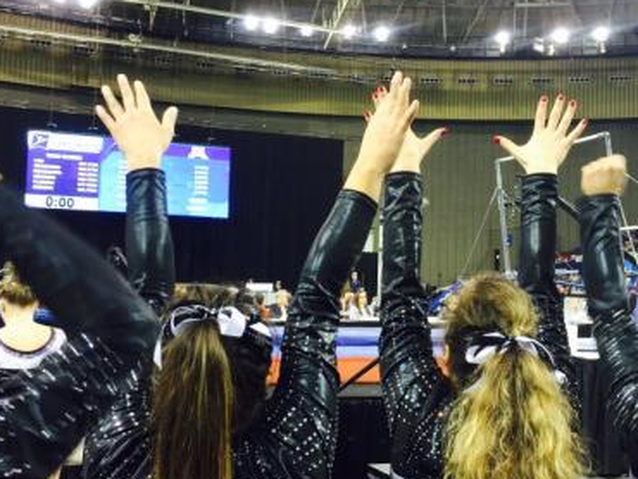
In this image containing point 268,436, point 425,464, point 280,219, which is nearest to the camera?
point 268,436

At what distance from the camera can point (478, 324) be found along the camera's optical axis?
55.2 inches

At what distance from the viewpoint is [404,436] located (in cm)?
142

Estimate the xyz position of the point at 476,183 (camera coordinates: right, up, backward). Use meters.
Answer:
(3.81, 1.35, -17.71)

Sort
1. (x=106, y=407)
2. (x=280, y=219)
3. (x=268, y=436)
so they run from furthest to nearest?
1. (x=280, y=219)
2. (x=268, y=436)
3. (x=106, y=407)

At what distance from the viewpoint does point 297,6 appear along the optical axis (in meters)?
16.8

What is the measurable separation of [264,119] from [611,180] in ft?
51.9

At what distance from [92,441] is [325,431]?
36 cm

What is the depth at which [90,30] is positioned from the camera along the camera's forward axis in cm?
1533

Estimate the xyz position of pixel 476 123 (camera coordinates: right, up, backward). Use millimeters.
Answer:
(3836, 2829, -17842)

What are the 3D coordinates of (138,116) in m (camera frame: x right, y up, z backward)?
(-0.35, 0.24, -1.49)

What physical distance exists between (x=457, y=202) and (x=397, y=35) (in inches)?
166

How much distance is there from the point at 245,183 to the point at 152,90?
3403 mm

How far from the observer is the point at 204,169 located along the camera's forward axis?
1323cm

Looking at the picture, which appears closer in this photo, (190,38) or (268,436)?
(268,436)

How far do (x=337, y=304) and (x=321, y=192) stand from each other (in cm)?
1412

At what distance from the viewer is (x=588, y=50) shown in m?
16.9

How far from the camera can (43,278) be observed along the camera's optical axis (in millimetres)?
778

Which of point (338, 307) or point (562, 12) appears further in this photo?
point (562, 12)

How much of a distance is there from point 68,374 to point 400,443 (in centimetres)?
81

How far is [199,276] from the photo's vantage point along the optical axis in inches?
559

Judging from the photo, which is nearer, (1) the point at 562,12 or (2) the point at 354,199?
(2) the point at 354,199

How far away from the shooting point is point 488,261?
56.6 ft
